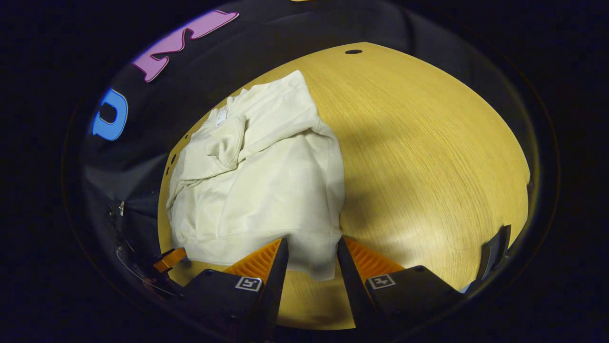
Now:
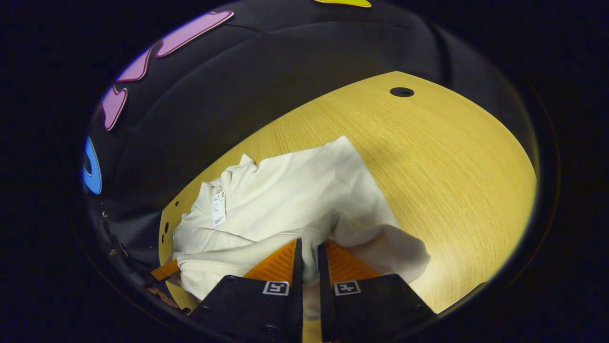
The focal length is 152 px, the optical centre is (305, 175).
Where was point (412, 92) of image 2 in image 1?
[360, 51]
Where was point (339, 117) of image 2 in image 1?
[302, 67]
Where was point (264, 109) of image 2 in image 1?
[258, 66]
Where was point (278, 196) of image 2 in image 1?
[256, 101]
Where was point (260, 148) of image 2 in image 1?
hidden
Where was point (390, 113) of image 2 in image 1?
[332, 63]
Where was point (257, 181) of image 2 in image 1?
[247, 99]
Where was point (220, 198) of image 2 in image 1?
[223, 115]
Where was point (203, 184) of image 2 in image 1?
[212, 113]
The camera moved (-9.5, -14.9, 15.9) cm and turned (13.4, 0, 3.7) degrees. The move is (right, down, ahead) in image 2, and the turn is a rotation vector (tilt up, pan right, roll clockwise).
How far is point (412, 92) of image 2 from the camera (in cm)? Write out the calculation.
In image 1: (360, 51)
Lens distortion: too large to triangulate
Depth ≈ 22.2 cm
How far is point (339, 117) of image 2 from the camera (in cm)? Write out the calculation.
In image 1: (302, 67)
Lens distortion: too large to triangulate
Depth ≈ 26.2 cm
